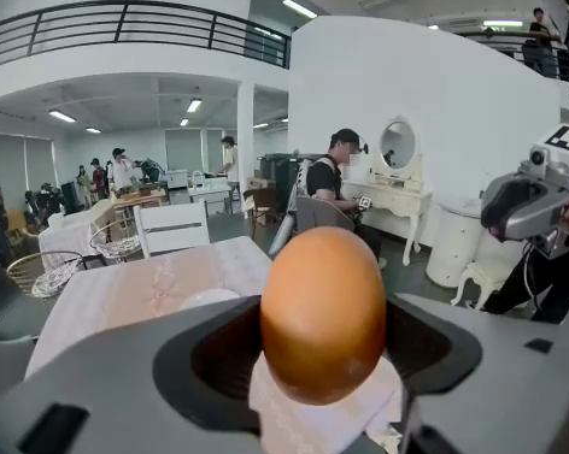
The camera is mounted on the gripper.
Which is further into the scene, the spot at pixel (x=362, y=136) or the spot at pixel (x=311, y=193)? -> spot at pixel (x=362, y=136)
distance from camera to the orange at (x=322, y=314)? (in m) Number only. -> 0.08
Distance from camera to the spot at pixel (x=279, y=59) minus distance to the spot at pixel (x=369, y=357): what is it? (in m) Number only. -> 2.83
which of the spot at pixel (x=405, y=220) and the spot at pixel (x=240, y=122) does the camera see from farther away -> spot at pixel (x=240, y=122)
